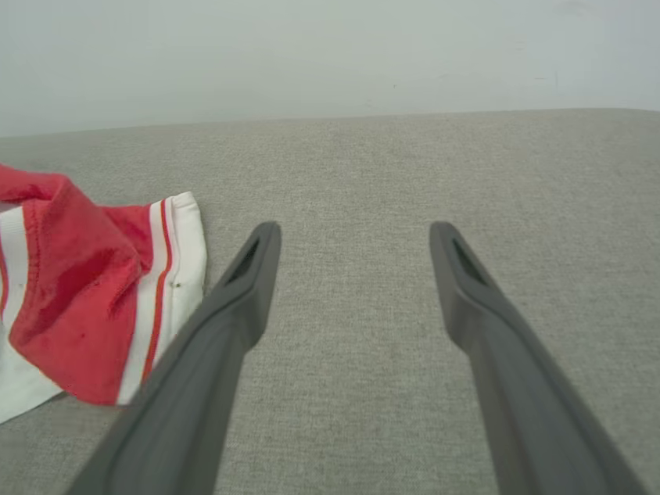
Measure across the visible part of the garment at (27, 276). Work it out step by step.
Actual size: about 13.2 cm
Edges: (5, 420), (43, 174)
Apparent size = sqrt((43 - 5)^2 + (420 - 174)^2) = 249 px
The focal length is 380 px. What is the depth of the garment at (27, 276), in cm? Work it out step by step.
Distance from the camera = focal length * actual size / apparent size = 380 * 13.2 / 249 = 20.1 cm
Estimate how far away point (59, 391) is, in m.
0.197
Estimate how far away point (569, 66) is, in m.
0.528
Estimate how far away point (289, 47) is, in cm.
53.5
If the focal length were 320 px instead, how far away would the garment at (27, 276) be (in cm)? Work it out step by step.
Distance from the camera = focal length * actual size / apparent size = 320 * 13.2 / 249 = 17.0 cm
